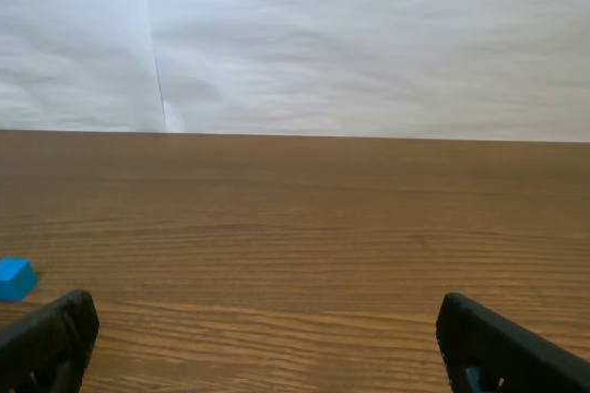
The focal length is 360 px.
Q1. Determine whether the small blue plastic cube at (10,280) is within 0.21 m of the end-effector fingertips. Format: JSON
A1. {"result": false}

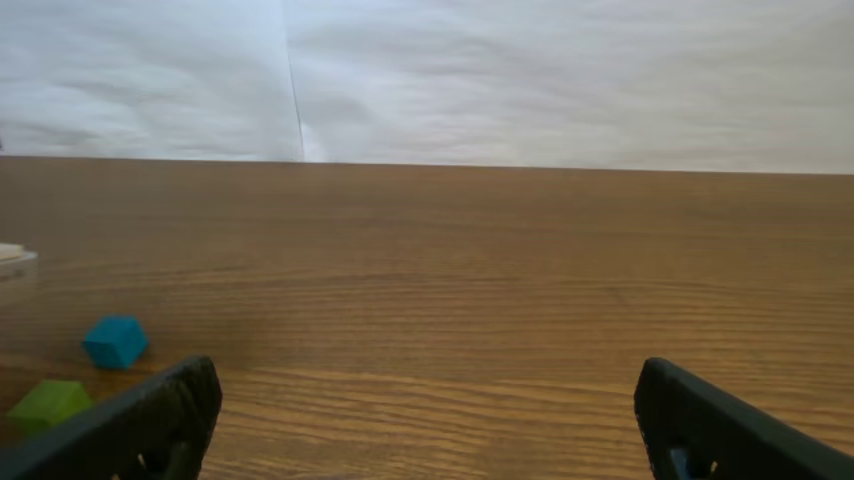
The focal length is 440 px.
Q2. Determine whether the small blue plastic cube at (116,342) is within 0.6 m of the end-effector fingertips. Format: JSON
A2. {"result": true}

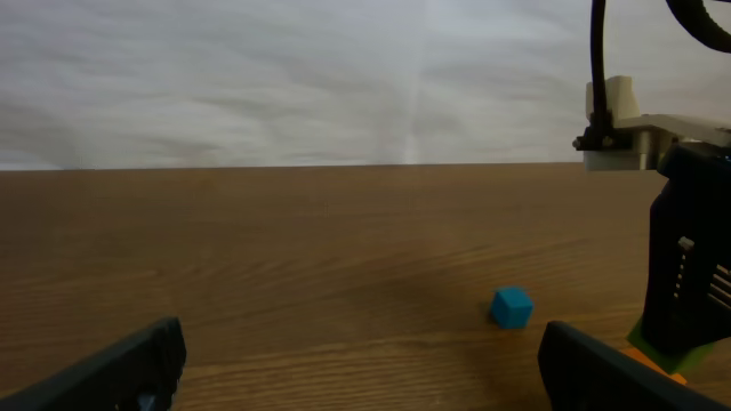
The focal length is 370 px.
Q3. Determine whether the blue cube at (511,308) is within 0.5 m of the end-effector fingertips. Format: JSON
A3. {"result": true}

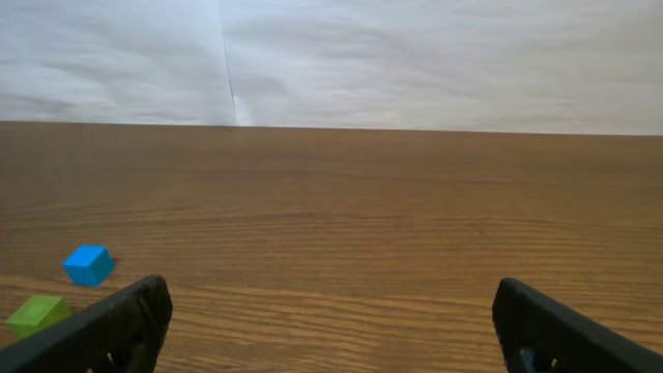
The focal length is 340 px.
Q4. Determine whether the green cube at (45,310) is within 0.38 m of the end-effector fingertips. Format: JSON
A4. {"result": true}

